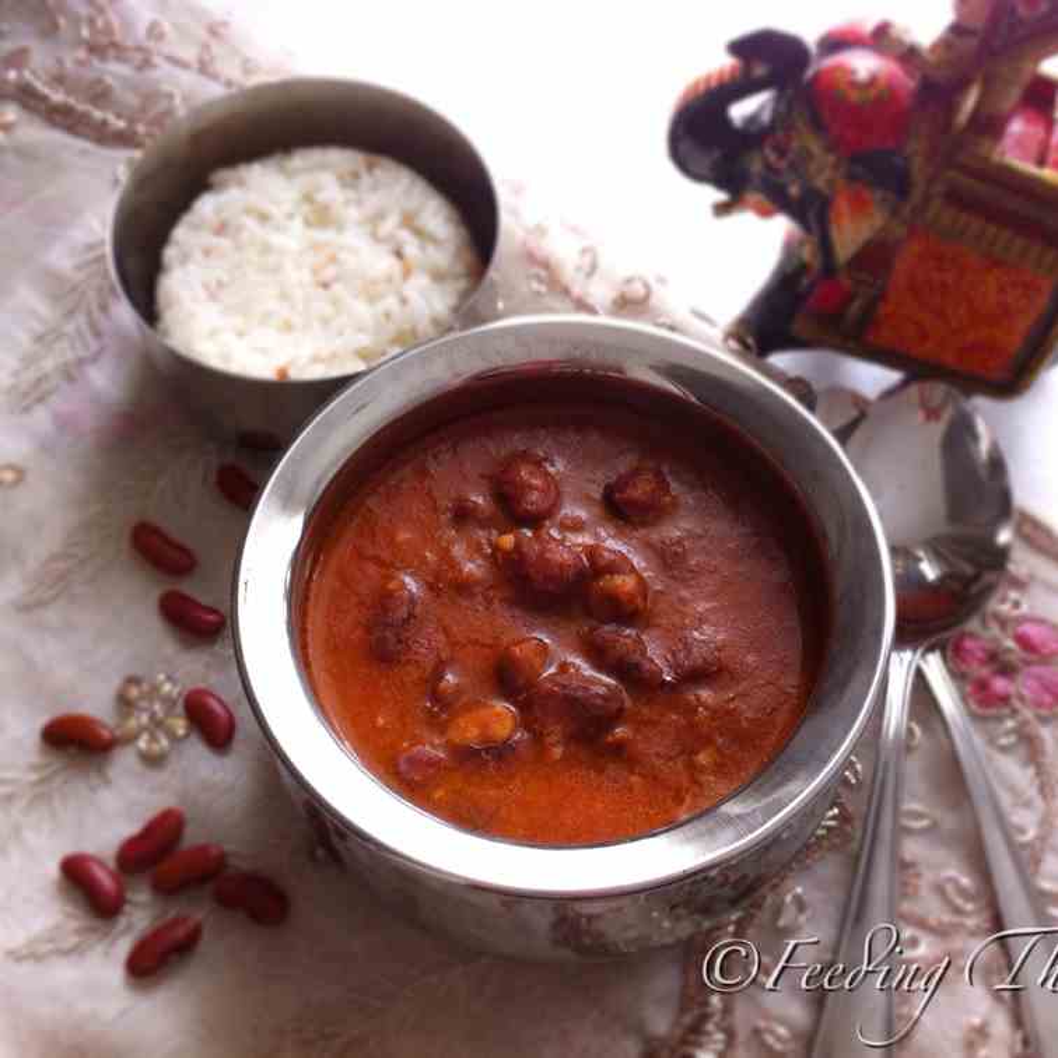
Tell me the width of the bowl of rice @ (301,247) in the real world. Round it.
About 4 in.

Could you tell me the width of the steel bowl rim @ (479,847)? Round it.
About 5 in.

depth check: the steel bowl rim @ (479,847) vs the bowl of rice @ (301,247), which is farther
The bowl of rice.

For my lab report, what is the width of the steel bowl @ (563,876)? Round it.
About 5 in.

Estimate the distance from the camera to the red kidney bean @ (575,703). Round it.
About 14 in.

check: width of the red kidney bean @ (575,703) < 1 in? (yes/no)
Yes.

